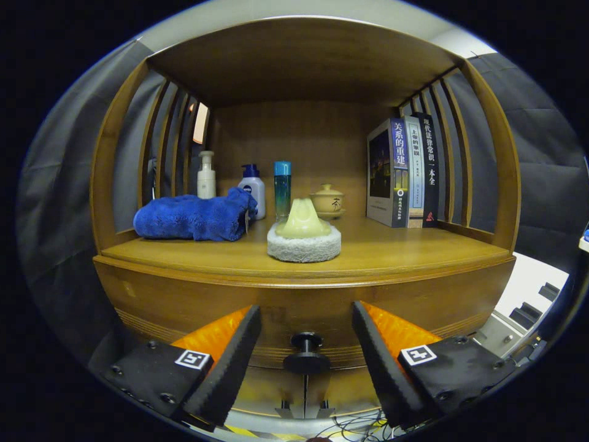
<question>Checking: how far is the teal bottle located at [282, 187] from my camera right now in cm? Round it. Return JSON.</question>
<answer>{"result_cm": 43}</answer>
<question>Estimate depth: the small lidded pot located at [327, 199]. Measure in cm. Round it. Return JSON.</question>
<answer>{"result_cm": 41}</answer>
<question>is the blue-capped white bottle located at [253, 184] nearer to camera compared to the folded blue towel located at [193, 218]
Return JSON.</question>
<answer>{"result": false}</answer>
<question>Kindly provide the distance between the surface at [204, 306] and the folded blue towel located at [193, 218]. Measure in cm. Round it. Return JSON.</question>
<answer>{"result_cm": 14}</answer>
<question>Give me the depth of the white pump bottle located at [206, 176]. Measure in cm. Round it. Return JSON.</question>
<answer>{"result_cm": 42}</answer>
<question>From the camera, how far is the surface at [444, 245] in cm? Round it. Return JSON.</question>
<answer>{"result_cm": 19}</answer>
